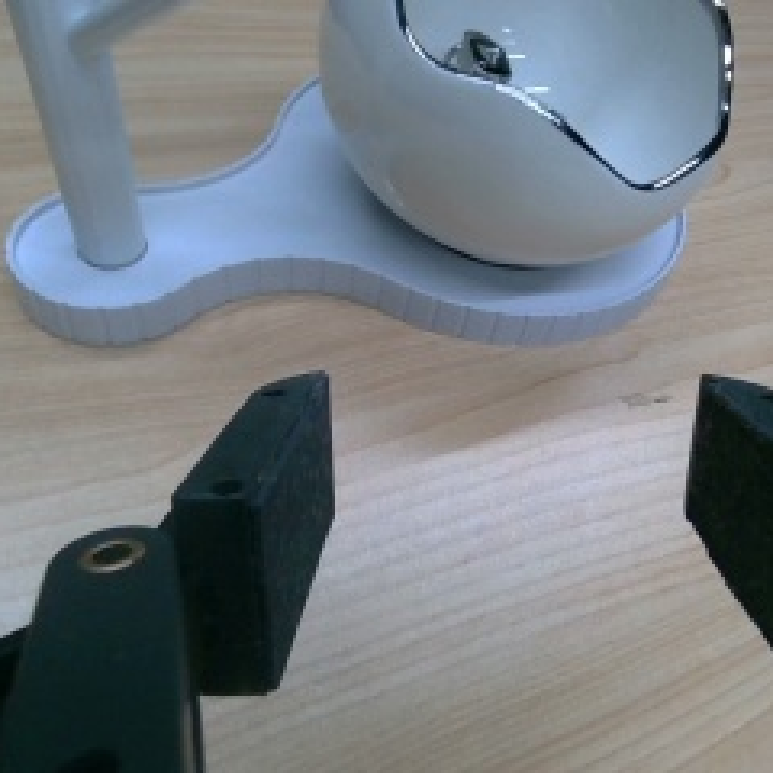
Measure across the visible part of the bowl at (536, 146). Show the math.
Physical size ≈ 12.0 cm
Edges: (339, 133), (726, 133)
Size in pixels = 726 - 339 = 387 px
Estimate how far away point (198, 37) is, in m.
0.320
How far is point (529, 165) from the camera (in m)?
0.180
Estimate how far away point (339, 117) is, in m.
0.206
